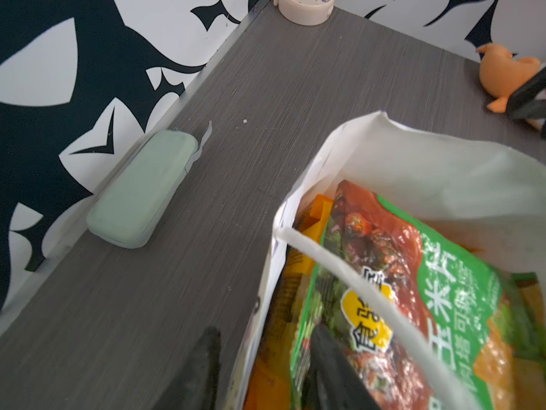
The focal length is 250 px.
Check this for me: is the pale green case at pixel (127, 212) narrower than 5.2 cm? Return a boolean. False
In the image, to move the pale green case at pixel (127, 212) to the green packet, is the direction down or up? Down.
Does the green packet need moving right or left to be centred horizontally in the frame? Left.
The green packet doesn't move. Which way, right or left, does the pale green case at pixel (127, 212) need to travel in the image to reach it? Right.
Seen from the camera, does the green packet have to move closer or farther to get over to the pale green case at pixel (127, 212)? Farther.
